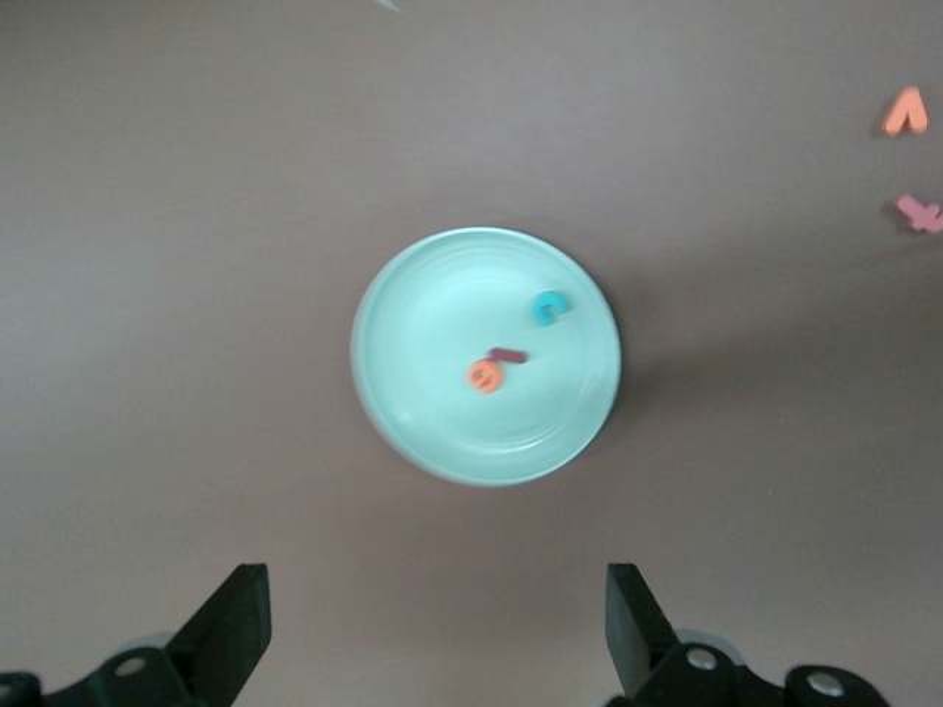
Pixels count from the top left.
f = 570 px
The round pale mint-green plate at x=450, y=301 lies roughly 29 cm from the fingertips.
